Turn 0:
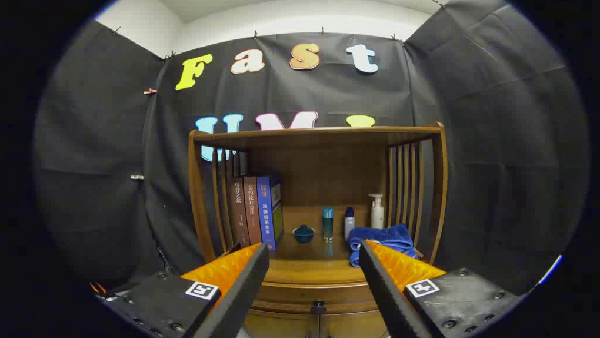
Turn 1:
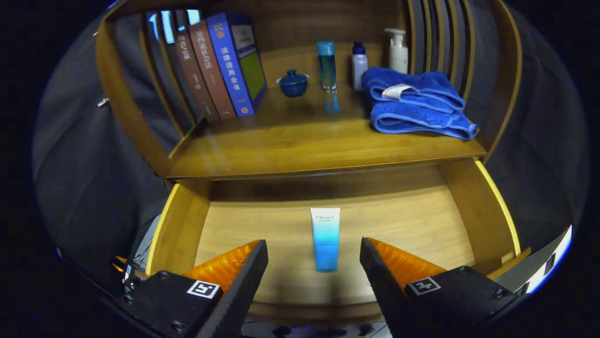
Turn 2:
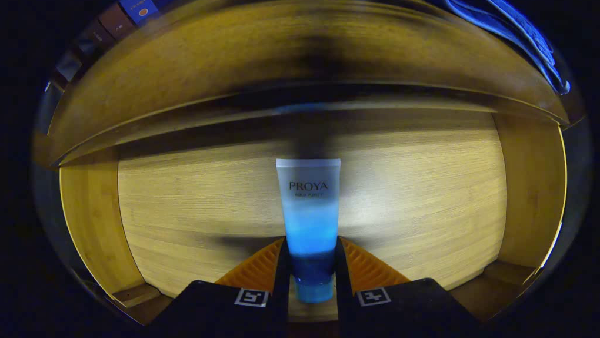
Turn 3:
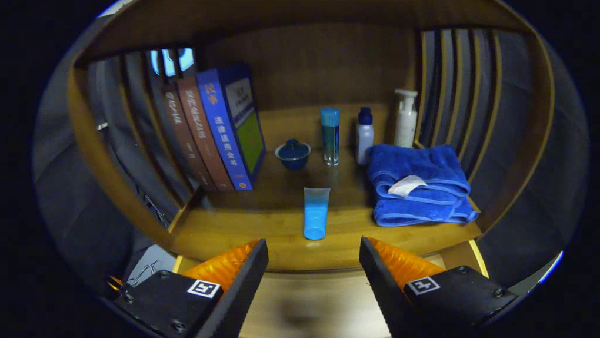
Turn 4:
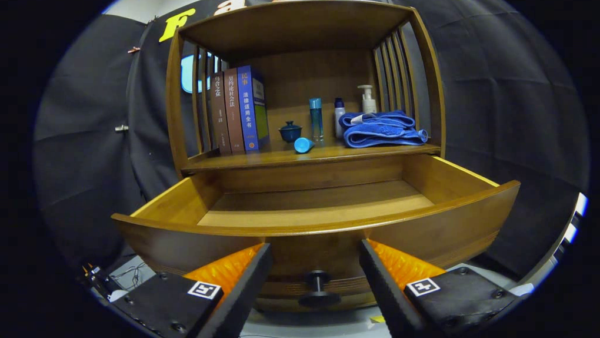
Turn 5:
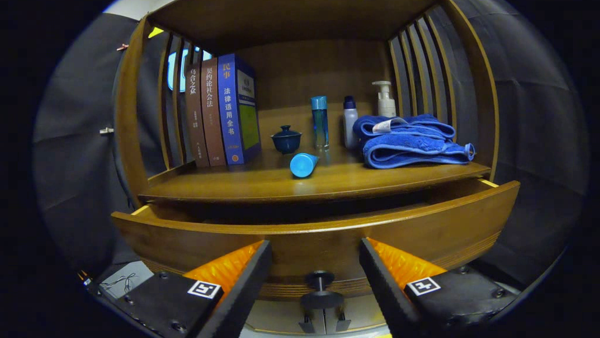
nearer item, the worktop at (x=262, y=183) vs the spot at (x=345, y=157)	the worktop at (x=262, y=183)
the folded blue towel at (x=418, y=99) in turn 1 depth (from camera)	8.8 in
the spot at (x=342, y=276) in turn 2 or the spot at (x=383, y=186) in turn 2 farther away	the spot at (x=383, y=186) in turn 2
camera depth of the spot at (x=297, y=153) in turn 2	5.9 in
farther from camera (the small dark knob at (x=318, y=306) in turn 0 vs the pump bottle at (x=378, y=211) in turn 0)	the pump bottle
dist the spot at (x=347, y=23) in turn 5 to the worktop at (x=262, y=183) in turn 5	18.6 in
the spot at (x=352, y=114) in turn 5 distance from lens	15.9 in
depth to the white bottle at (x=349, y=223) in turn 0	23.2 in
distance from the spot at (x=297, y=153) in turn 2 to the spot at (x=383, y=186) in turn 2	3.0 in
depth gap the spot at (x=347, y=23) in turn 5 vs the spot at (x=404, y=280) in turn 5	10.2 in
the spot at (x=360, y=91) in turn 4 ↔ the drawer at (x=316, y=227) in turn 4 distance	24.4 in
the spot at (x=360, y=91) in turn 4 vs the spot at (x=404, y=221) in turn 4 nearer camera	the spot at (x=404, y=221) in turn 4
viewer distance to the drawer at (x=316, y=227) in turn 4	5.5 in
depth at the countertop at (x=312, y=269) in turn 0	17.2 in
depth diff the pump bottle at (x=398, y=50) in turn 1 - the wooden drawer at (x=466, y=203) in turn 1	2.7 in
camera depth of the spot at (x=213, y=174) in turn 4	17.5 in
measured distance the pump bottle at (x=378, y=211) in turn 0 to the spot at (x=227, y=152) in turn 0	21.6 in
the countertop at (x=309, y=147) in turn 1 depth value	10.7 in
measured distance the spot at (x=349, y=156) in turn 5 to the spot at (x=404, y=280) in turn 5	11.8 in
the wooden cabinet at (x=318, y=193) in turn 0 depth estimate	27.7 in
